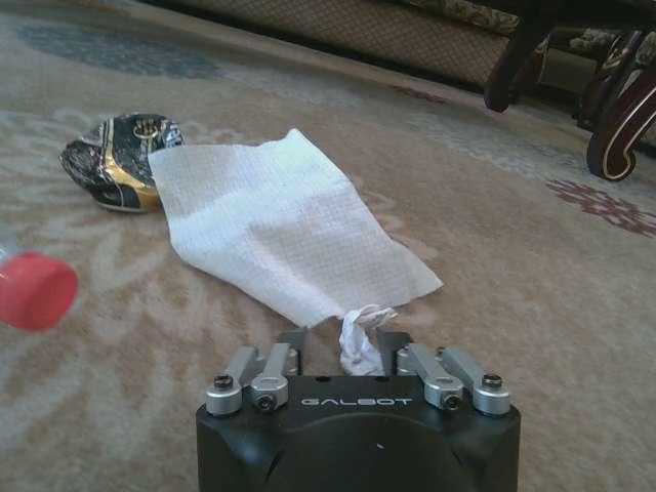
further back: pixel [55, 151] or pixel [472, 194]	pixel [472, 194]
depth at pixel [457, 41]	1716 mm
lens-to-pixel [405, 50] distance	1746 mm
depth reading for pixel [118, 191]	290 mm
